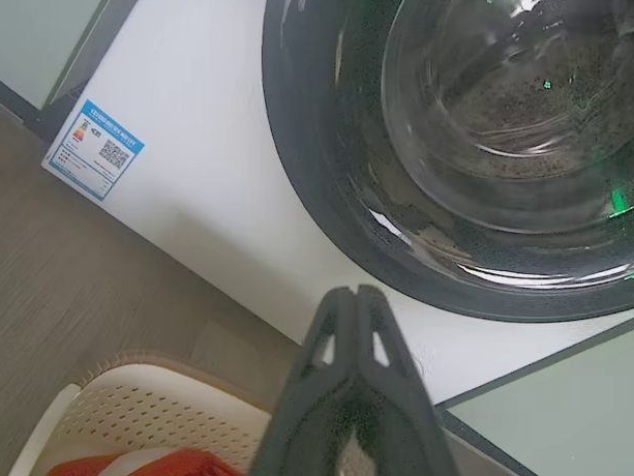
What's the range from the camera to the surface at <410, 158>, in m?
0.493 m, roughly.

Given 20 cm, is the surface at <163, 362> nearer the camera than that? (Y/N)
N

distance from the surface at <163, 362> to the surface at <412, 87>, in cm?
roughly 32.0 cm

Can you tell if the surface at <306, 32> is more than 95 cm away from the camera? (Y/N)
N

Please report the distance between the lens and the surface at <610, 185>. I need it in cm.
47.5 cm, roughly.

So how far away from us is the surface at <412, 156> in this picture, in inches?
Around 19.4 in.

